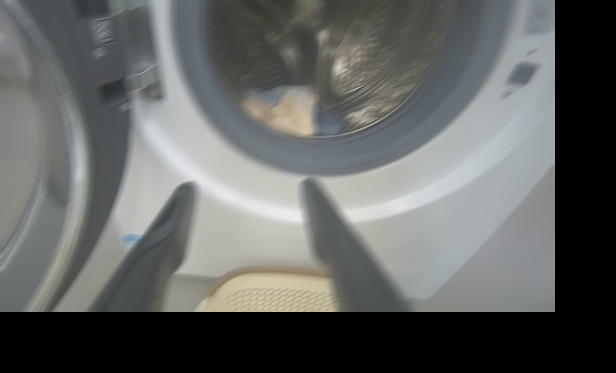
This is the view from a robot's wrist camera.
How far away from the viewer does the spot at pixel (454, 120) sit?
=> 0.314 metres
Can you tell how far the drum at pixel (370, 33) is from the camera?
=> 0.534 metres
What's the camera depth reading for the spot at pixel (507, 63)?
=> 0.270 metres
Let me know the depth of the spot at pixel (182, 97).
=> 0.292 metres
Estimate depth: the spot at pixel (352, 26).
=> 0.526 metres
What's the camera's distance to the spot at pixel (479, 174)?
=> 0.336 metres
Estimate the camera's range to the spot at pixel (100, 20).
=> 0.190 metres
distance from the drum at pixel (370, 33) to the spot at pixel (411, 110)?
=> 0.273 metres
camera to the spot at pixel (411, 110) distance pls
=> 0.338 metres
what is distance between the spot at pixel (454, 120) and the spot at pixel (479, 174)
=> 0.079 metres
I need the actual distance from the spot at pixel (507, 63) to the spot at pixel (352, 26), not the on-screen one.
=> 0.316 metres
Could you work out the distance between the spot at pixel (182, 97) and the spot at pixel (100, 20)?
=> 0.114 metres
